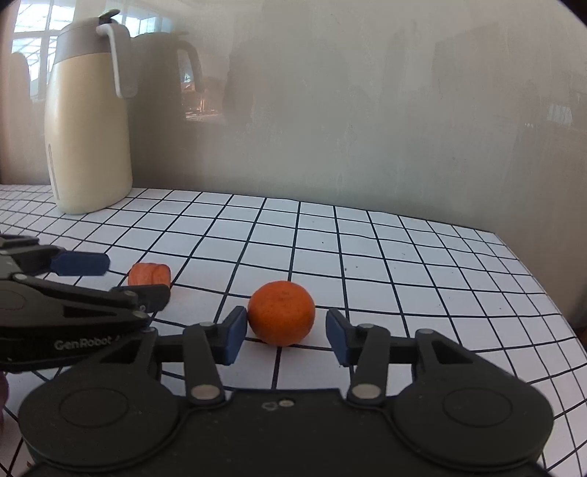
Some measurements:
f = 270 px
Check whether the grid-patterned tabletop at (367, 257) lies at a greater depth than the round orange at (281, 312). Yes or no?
yes

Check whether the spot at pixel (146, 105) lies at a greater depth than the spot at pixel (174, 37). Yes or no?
yes

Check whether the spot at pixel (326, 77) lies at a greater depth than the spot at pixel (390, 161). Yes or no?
no

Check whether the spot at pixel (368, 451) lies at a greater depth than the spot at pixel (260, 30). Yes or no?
no

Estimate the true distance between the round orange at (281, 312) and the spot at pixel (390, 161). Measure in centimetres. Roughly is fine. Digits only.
32

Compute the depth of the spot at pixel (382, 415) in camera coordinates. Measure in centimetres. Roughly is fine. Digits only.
5

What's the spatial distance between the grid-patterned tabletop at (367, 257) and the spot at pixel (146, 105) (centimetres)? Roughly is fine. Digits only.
39

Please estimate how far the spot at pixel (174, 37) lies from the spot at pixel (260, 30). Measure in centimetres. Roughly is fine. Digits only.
13

